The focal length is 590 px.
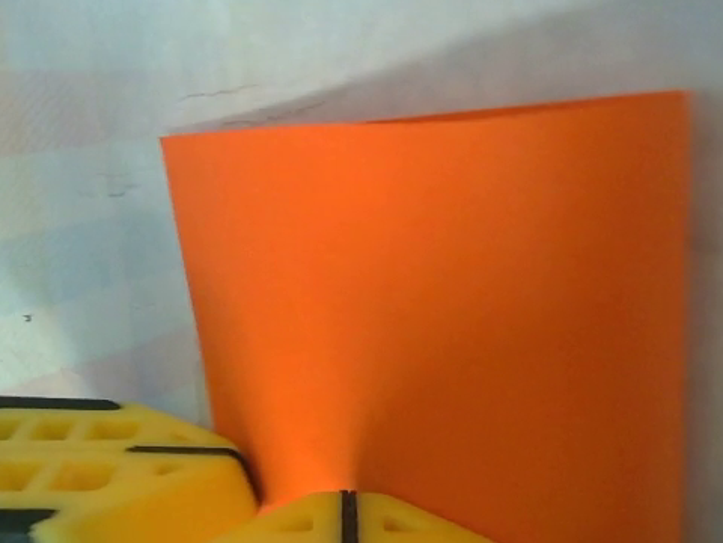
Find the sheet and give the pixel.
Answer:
(470,287)

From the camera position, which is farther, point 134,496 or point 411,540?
point 134,496

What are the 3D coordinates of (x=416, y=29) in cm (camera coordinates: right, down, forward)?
(0.6, -2.7, 6.8)

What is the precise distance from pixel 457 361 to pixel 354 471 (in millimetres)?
31

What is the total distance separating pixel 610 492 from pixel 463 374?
0.020m

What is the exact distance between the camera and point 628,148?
53 millimetres

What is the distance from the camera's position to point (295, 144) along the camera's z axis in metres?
0.083

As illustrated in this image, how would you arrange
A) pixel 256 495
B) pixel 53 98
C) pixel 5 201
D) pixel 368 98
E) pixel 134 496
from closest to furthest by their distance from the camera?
1. pixel 368 98
2. pixel 134 496
3. pixel 256 495
4. pixel 53 98
5. pixel 5 201

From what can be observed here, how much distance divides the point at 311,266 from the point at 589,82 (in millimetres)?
45

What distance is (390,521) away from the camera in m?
0.079

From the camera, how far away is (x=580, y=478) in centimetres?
6.3

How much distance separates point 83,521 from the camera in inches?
3.53

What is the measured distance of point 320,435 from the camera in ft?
0.313

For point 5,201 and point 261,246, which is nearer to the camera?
point 261,246

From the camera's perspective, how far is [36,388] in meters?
0.231

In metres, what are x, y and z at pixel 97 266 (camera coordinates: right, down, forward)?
(-0.069, -0.001, 0.153)

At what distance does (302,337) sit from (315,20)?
4.5 centimetres

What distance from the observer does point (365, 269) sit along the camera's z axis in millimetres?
79
